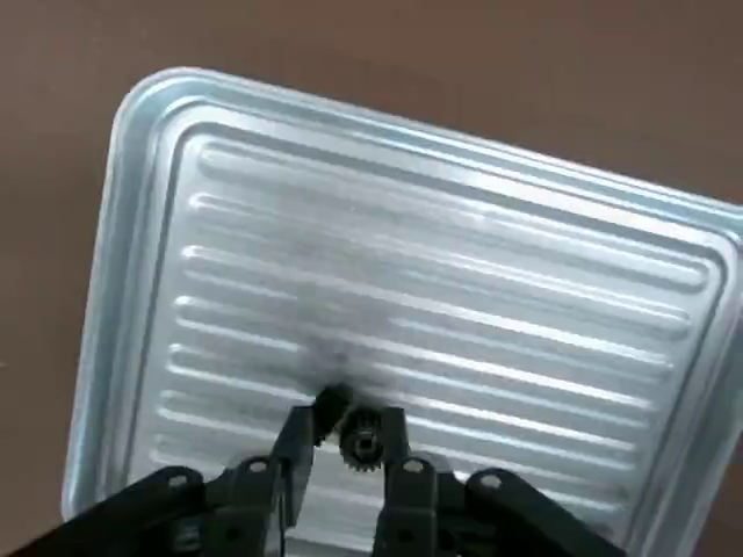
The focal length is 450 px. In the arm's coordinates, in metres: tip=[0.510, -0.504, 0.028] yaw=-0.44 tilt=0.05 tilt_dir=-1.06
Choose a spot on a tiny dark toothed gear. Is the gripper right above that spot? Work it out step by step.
Tiny dark toothed gear: at (360, 441)
Spot straight below the gripper: (351, 399)
Gap right in the image ≈ 0.004 m
Gap up in the image ≈ -0.014 m
Image right, in the arm's axes = (cos(yaw), sin(yaw)) = (cos(-0.44), sin(-0.44)) = (0.905, -0.426)
Image up, in the arm's axes = (-sin(yaw), cos(yaw)) = (0.426, 0.905)
Move = gap right × image right + gap up × image up = 0.004 × (0.905, -0.426) + (-0.014) × (0.426, 0.905) = (-0.002, -0.014) m
Goal = tip + move = (0.510, -0.504) + (-0.002, -0.014) = (0.508, -0.518) m
Distance to move = √((-0.002)² + (-0.014)²) = 0.014 m
Lined up (within 0.02 m)? 0.014 < 0.02, so yes
